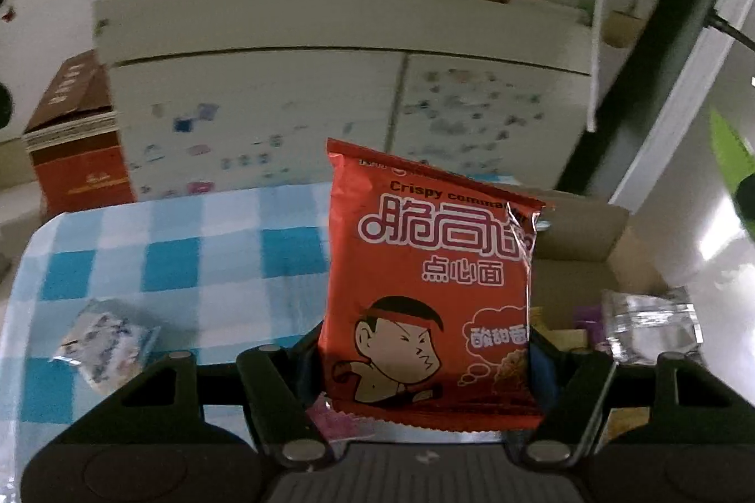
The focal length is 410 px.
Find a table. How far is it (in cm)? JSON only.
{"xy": [189, 253], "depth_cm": 31.3}
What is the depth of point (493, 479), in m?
0.054
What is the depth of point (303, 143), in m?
0.374
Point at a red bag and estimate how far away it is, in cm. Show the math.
Pixel: (434, 281)
Edges: (328, 282), (530, 291)
Size in the image = √((530 - 328)² + (291 - 282)²) = 202 px
True size ≈ 6.5 cm
Distance from the camera = focal length · true size / size in the image = 410 · 6.5 / 202 = 13.2 cm
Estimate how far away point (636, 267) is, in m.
0.362
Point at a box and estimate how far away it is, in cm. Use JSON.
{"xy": [579, 242], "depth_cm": 38.3}
